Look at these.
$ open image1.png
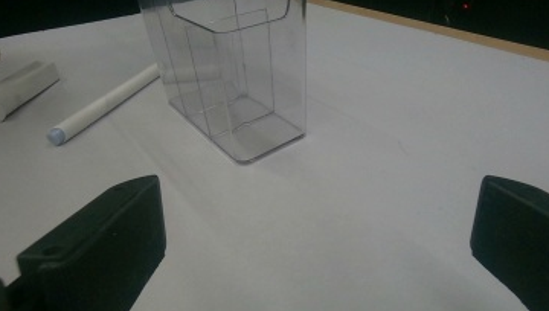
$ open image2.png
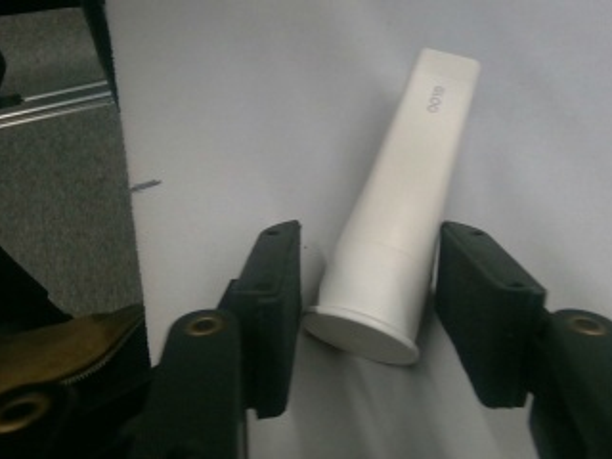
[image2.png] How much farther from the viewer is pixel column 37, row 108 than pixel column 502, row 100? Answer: 878 mm
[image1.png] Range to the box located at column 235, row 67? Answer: 181 mm
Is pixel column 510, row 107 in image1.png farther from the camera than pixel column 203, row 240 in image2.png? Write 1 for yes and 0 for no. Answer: 1
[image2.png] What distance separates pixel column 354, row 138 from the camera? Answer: 133 mm
